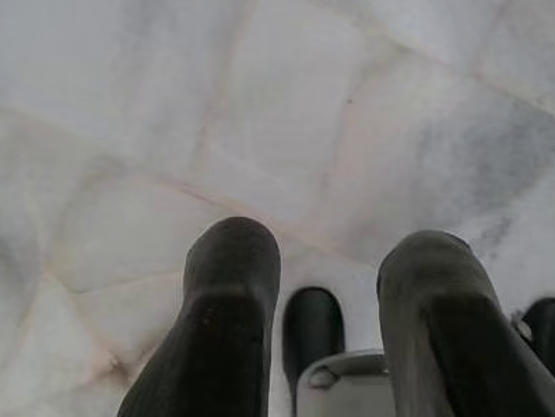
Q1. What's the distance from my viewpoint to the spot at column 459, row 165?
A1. roughly 25.9 inches

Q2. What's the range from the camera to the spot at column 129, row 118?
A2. roughly 25.1 inches

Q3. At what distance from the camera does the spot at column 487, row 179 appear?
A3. roughly 26.0 inches

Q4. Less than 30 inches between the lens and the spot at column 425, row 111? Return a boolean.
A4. true

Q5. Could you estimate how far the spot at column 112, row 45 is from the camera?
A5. roughly 25.2 inches

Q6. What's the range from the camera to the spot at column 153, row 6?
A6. roughly 25.8 inches

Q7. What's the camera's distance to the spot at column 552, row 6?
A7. roughly 26.5 inches

